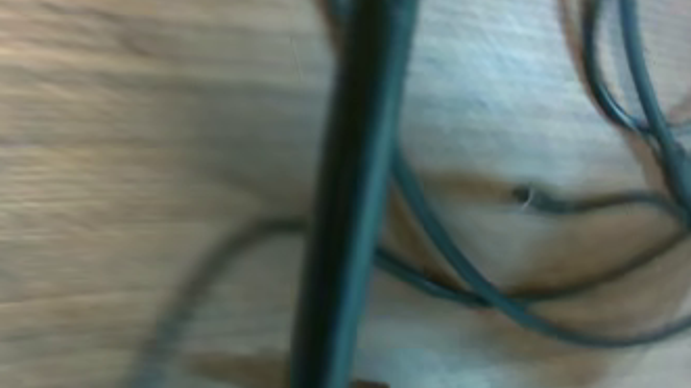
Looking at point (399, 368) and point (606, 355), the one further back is point (606, 355).
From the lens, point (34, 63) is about 11.9 cm away.
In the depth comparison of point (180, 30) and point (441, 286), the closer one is point (180, 30).
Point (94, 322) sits 13.6 cm from the camera.
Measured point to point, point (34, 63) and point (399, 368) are 12.1 cm apart.
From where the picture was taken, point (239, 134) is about 14.3 cm away.
